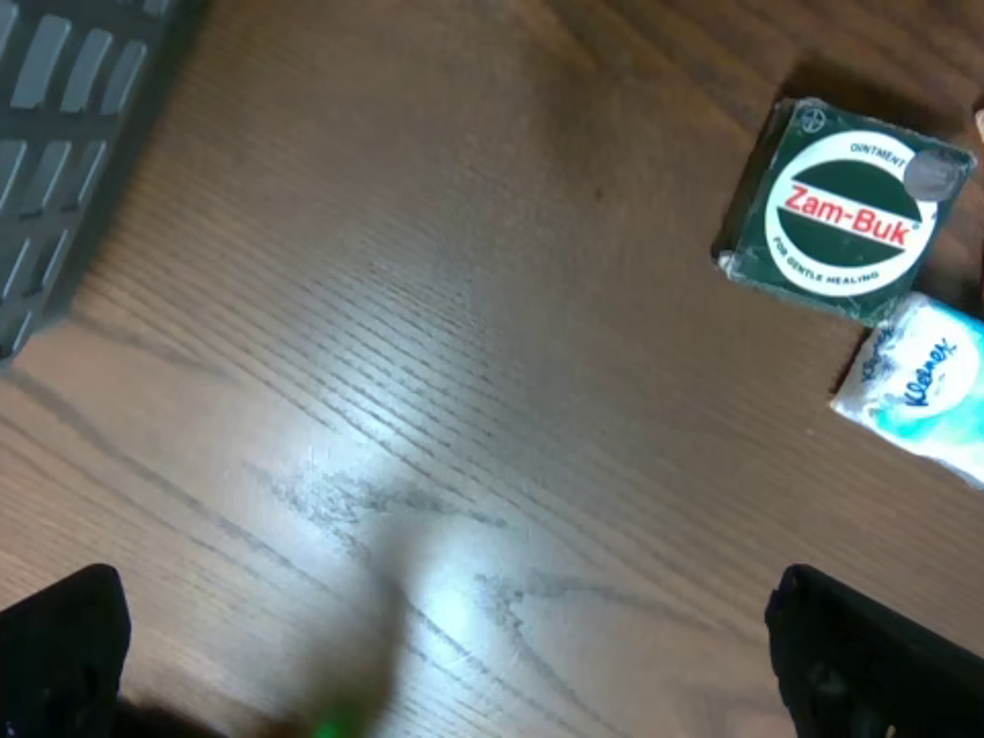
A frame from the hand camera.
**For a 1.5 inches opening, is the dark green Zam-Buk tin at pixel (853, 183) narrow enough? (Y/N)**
N

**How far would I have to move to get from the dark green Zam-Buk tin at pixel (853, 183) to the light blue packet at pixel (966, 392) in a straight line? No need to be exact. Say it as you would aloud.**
three inches

